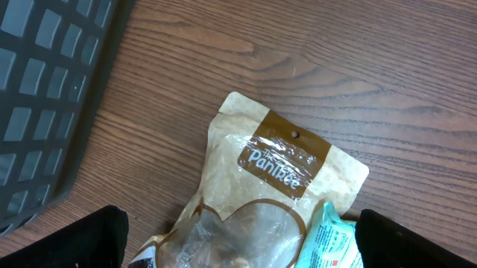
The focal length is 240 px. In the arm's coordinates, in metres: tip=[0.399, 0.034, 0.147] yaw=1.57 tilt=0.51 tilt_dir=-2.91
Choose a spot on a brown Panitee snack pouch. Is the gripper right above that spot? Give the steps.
Brown Panitee snack pouch: at (277, 171)
Spot straight below the gripper: (256, 177)
Gap right in the picture ~ 0.020 m
Gap up in the picture ~ 0.005 m
Picture right, in the arm's axes = (cos(yaw), sin(yaw)) = (cos(1.57), sin(1.57)) = (0.001, 1.000)
Picture up, in the arm's axes = (-sin(yaw), cos(yaw)) = (-1.000, 0.001)
Move = gap right * picture right + gap up * picture up = 0.020 * (0.001, 1.000) + 0.005 * (-1.000, 0.001) = (-0.005, 0.020) m
New position = tip + move = (0.399, 0.034) + (-0.005, 0.020) = (0.394, 0.054) m
Length of the move = sqrt((-0.005)**2 + 0.020**2) = 0.021 m
Lined up (within 0.02 m)? 0.021 >= 0.02, so no
